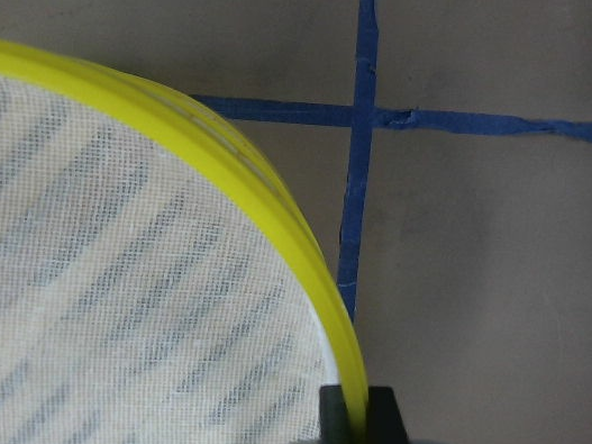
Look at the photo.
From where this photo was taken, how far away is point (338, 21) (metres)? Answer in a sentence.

The depth of point (338, 21) is 0.242 metres.

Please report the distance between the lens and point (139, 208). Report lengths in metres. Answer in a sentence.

In this image, the depth of point (139, 208) is roughly 0.156 metres.

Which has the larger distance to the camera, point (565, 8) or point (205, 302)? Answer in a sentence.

Of point (565, 8) and point (205, 302), the one sitting further away is point (565, 8).

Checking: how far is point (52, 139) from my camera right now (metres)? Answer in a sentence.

The depth of point (52, 139) is 0.149 metres.

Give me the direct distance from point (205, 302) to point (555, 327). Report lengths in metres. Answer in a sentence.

The real-world distance between point (205, 302) and point (555, 327) is approximately 0.194 metres.

